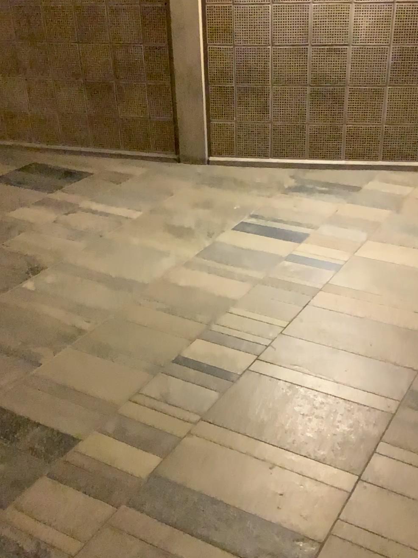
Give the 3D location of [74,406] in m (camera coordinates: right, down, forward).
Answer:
(-0.50, 0.48, 2.54)

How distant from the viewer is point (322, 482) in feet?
6.95

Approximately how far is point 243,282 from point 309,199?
1170 mm

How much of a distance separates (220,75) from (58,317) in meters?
2.35

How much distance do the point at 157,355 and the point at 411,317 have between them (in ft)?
3.71

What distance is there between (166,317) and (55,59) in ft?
9.05

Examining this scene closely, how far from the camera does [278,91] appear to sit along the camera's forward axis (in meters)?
4.64

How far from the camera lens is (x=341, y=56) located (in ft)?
14.5

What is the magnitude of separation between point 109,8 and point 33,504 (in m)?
3.65

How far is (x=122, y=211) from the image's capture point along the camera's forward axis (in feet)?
13.8

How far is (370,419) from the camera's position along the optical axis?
2379 mm

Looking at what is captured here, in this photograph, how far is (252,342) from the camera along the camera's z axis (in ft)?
9.39

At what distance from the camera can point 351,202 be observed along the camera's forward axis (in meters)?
4.21

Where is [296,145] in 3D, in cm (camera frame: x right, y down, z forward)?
(63, -95, 480)

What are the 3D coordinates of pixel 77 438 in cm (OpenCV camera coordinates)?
(-46, 56, 238)

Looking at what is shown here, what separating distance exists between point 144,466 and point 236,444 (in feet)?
1.06

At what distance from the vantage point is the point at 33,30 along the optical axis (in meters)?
4.96

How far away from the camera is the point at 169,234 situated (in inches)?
153
